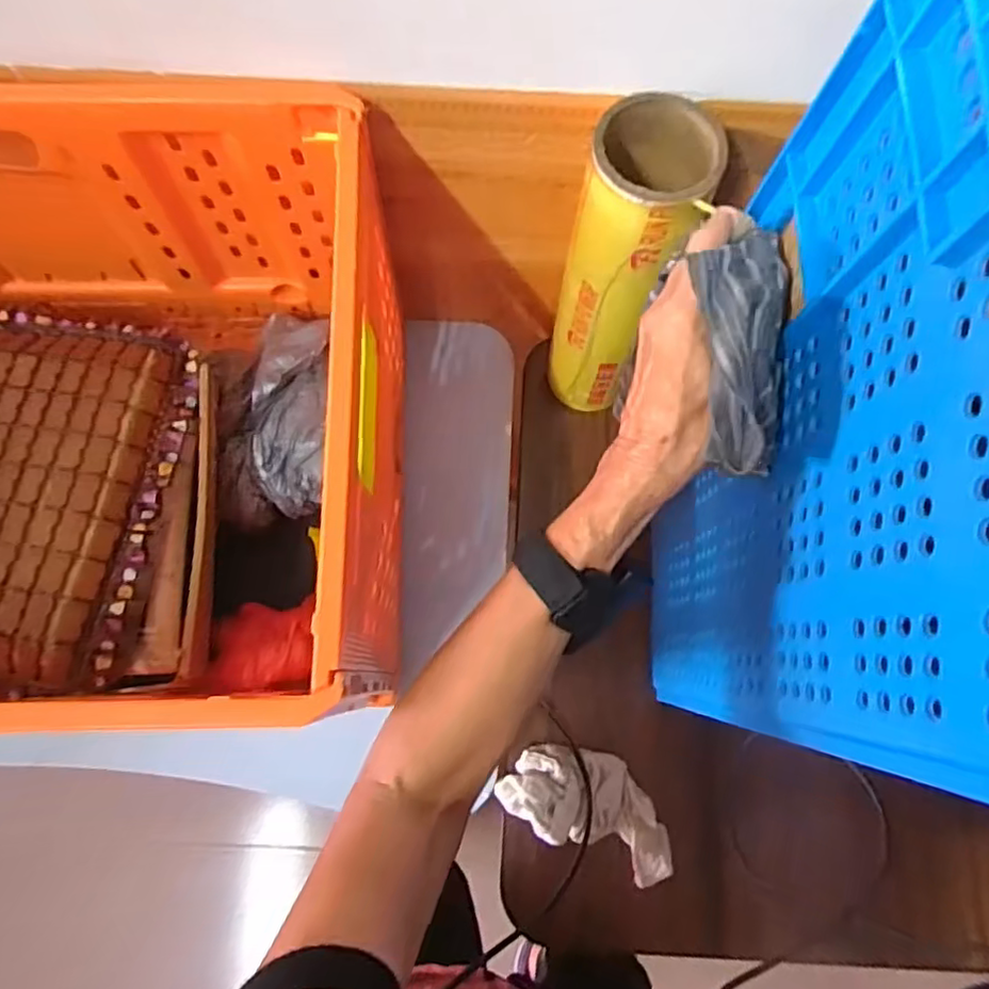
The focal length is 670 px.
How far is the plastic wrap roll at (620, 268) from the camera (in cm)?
55.3
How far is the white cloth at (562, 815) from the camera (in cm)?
58.3
